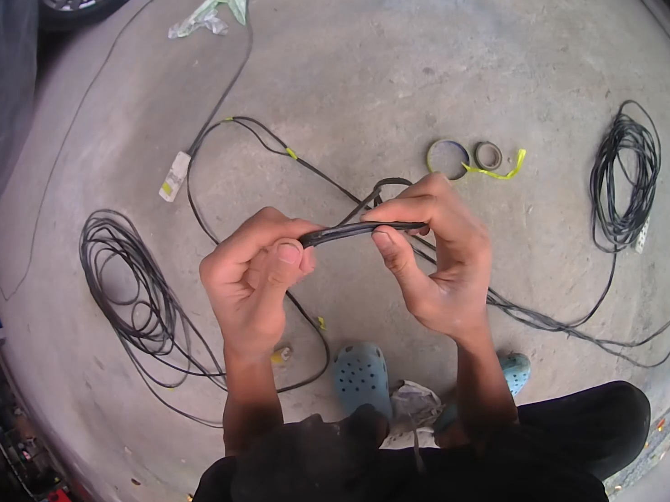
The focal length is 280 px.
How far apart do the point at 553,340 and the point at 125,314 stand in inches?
44.36

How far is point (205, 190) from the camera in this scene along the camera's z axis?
54.2 centimetres

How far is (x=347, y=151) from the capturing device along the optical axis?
49.8cm

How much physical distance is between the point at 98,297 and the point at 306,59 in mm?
889

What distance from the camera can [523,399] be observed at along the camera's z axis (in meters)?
0.52

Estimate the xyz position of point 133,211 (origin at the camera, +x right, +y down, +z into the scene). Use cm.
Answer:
(-52.8, -11.0, 59.2)

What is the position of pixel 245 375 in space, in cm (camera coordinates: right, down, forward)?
(-8.3, 11.5, 23.2)

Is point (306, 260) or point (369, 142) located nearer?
point (306, 260)

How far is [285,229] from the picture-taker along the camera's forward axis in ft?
0.55

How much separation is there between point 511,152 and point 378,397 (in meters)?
0.55

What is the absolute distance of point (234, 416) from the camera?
0.29m

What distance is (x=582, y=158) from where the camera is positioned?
40.1cm

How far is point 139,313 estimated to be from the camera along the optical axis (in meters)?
0.61

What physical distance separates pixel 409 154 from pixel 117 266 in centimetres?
78.0

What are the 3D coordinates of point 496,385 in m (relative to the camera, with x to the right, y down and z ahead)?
(0.181, 0.147, 0.248)

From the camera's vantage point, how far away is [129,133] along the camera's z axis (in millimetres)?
570

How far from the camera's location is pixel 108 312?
2.118 feet

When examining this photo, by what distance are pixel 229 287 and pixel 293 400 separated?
53.8 cm

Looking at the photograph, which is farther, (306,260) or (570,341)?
(570,341)

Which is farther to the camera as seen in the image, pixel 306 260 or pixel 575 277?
pixel 575 277

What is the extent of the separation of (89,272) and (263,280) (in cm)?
85.6
